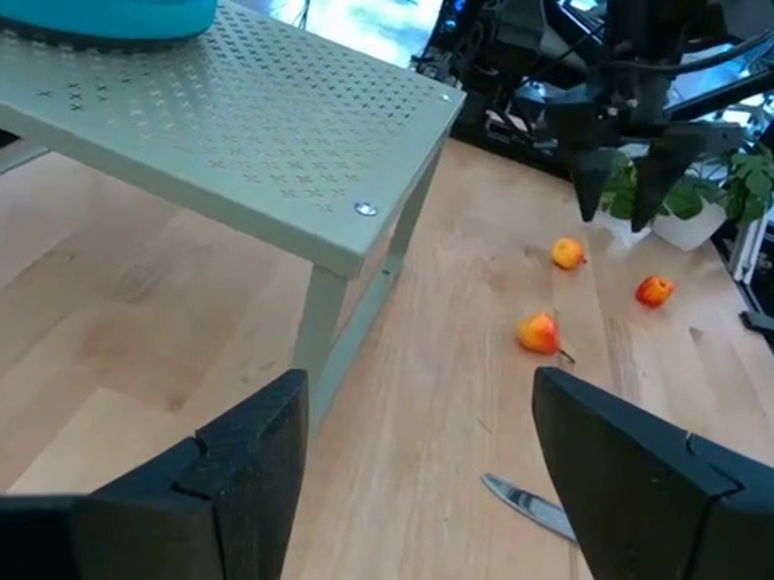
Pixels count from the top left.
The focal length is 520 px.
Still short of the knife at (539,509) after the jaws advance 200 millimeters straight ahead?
no
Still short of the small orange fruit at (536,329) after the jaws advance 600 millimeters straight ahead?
no
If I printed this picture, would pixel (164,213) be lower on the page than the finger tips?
no
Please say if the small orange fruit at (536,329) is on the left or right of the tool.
right
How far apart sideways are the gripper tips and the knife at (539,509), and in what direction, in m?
right by 0.088 meters
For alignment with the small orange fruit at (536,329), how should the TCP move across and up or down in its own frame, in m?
right by 0.117 meters, down by 0.106 meters
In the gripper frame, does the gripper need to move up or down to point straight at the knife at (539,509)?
down
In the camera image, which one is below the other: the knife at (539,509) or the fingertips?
the knife at (539,509)
